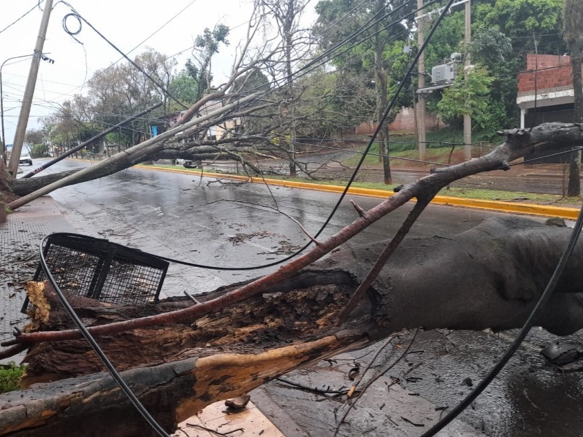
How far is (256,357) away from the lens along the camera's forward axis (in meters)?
2.11

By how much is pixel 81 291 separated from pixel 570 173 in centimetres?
1113

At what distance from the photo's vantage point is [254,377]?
2.15 metres

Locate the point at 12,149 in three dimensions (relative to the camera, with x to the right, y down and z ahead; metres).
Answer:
(-7.60, -1.87, 12.39)

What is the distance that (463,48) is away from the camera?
18094mm

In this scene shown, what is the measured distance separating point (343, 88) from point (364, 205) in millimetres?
3908

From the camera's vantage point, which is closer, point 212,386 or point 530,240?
point 212,386

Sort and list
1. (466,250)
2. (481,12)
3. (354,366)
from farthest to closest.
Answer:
(481,12), (354,366), (466,250)

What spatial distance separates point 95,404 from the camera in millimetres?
1774

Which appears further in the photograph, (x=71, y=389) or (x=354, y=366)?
(x=354, y=366)

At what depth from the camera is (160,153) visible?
12.8 m

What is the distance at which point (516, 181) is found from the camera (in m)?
16.2

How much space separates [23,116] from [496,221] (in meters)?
12.6

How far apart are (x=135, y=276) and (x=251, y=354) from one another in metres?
1.37

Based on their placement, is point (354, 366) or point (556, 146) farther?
point (354, 366)

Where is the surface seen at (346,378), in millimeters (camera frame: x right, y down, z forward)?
(425, 1248, 3562)

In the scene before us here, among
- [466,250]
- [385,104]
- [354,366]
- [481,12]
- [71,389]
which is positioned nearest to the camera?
[71,389]

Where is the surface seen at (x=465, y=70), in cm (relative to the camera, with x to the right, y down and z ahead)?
(616, -524, 1625)

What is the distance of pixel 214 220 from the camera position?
10.8 m

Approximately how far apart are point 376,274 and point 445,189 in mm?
11432

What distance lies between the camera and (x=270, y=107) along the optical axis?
14160 mm

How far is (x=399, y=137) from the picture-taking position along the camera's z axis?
104 feet

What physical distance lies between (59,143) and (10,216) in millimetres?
41635
